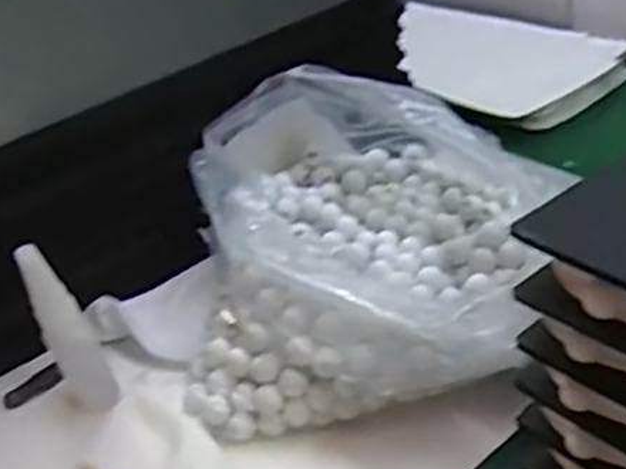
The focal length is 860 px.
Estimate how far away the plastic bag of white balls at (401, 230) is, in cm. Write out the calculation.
Opposite edges: (191, 179), (570, 179)
Physical size ≈ 23.2 cm
Size in the image = 570 - 191 = 379 px
Depth = focal length * physical size / size in the image = 860 * 23.2 / 379 = 52.6 cm
